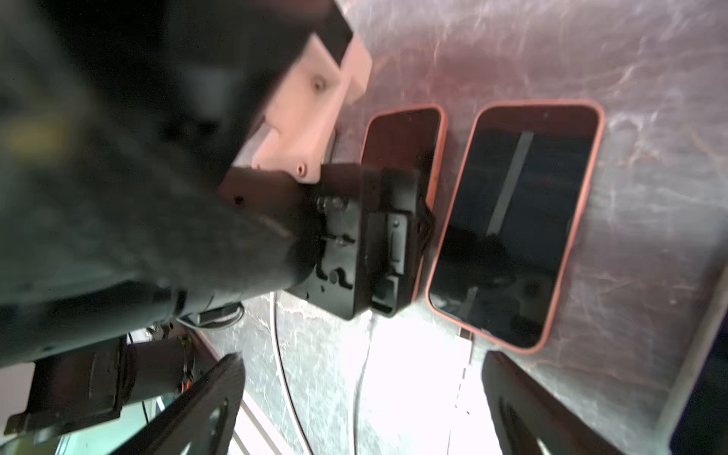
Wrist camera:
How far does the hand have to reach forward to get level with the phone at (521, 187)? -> 10.2 cm
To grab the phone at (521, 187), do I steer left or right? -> Right
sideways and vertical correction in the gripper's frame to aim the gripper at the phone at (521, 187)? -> Right 10.8 cm, up 3.2 cm
